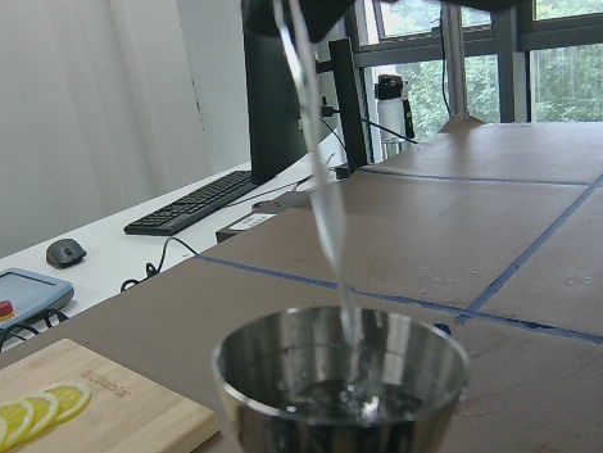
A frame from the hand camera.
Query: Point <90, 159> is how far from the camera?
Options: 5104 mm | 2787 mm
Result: 2787 mm
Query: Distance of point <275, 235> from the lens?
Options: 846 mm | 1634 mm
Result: 846 mm
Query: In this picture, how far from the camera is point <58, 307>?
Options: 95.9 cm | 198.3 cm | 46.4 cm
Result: 95.9 cm
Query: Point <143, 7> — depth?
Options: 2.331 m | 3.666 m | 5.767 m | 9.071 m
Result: 2.331 m
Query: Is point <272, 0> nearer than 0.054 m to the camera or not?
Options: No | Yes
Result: No
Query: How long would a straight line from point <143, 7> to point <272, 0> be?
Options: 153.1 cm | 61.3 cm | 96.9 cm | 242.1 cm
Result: 242.1 cm
